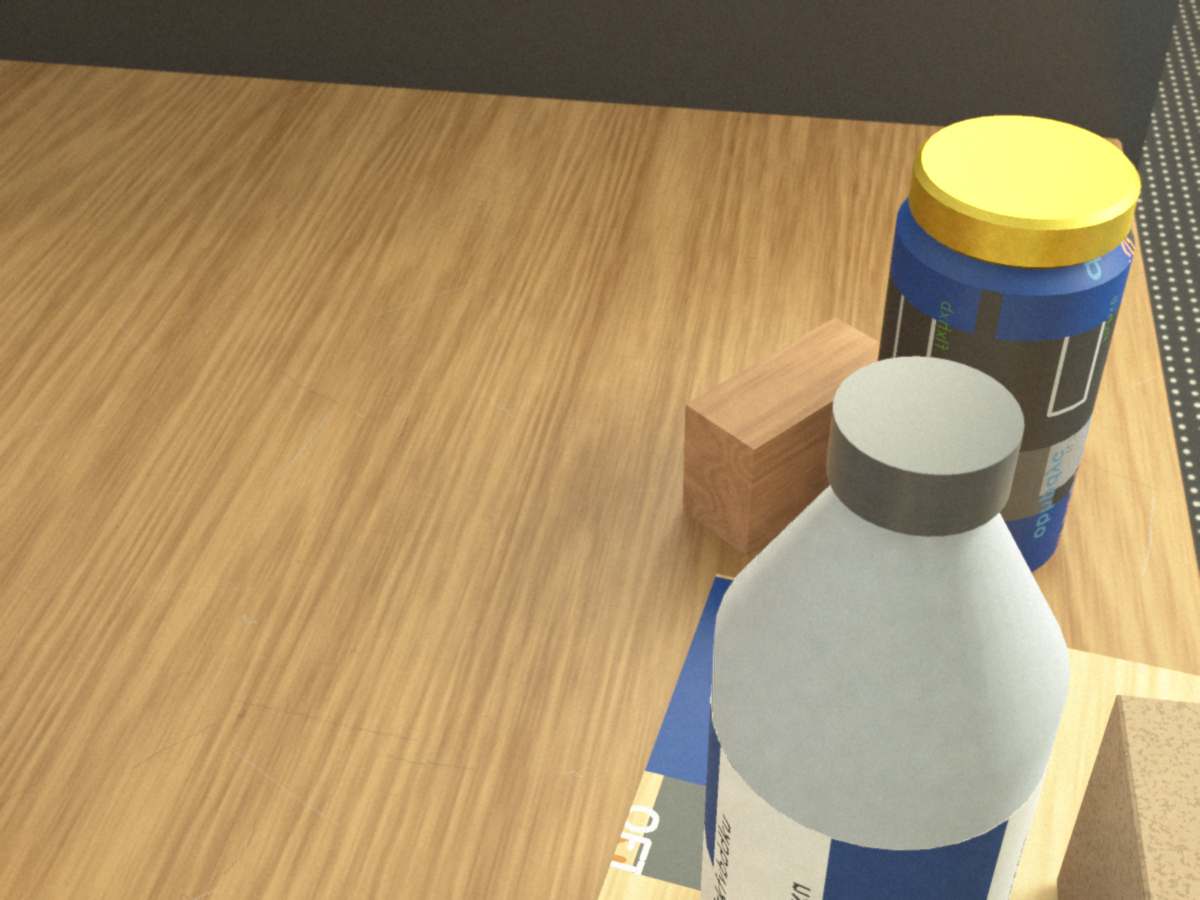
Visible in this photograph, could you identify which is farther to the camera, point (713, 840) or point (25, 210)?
point (25, 210)

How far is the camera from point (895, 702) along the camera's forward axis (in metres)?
0.241

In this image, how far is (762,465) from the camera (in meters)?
0.443

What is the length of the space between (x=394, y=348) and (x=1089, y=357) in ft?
0.859

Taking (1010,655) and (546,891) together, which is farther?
(546,891)

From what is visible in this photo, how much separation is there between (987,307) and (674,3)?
0.334m

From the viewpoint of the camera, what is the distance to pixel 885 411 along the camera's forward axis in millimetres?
234

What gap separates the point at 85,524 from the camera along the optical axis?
0.481m

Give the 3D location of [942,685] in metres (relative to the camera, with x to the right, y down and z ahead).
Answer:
(0.056, 0.039, 0.241)

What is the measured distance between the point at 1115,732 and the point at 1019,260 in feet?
0.400

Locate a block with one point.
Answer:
(768, 436)

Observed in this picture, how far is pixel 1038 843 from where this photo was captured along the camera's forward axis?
1.248ft

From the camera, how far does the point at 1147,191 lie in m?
2.468

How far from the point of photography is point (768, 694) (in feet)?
0.829

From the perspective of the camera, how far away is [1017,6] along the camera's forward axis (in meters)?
0.637

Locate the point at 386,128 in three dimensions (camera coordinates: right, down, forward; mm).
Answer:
(-100, -151, 686)

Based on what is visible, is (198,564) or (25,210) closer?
(198,564)

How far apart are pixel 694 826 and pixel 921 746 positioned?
0.155 m
